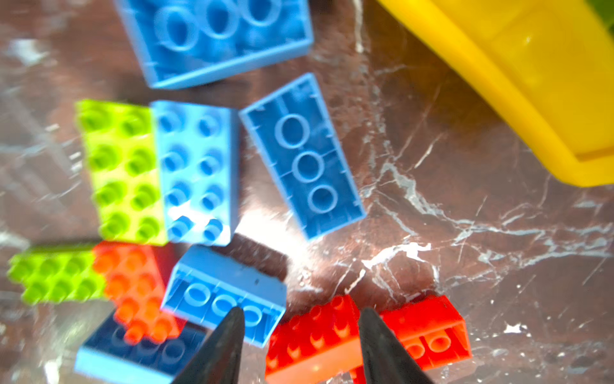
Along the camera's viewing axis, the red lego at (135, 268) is 118 mm out.
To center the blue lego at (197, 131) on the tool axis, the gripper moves 44 mm left and 69 mm up.
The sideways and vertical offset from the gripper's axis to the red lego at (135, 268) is 91 mm left and 0 mm up.
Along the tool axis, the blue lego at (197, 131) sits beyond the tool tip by 30 mm.
